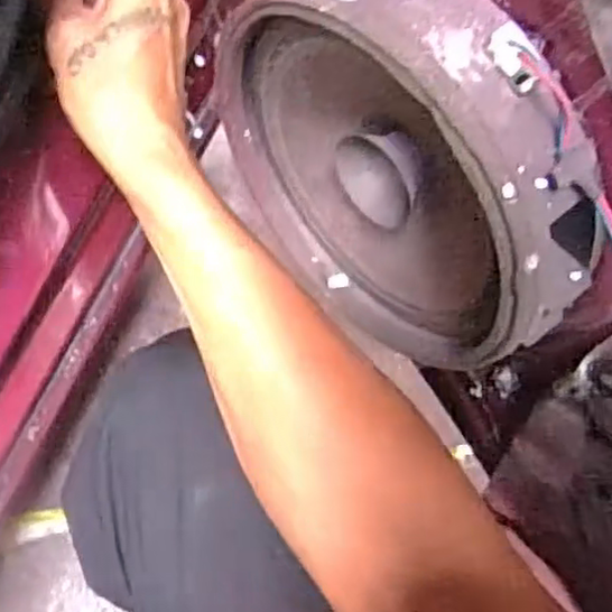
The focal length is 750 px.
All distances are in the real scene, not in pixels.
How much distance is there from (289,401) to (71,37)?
206 millimetres

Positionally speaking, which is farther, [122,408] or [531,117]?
[122,408]

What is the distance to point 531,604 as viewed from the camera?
0.303 meters

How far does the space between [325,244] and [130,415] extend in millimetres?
161

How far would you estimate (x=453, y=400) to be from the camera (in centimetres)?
43.2

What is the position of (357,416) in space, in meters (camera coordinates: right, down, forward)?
(0.022, 0.051, 0.352)

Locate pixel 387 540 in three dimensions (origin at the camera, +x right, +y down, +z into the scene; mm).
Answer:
(34, 103, 334)

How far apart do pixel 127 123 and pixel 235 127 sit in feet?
0.188

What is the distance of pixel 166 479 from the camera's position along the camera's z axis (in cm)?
42.1

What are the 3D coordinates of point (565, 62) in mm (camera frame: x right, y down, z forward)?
(76, -73, 236)

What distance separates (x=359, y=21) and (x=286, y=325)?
0.161 metres

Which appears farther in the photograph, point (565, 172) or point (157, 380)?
point (157, 380)

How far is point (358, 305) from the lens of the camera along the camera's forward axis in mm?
375

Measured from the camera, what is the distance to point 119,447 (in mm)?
432

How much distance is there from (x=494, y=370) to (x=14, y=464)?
285 millimetres

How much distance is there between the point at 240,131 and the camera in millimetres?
348

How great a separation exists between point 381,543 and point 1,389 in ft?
0.800

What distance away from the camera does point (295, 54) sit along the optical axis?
29.9cm

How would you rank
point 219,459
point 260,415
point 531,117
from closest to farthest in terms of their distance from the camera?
point 531,117 → point 260,415 → point 219,459

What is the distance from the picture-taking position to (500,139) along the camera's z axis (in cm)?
23.0

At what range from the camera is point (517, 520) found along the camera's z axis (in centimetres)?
42.3

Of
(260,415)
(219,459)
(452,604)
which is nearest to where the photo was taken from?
(452,604)

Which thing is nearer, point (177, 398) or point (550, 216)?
point (550, 216)
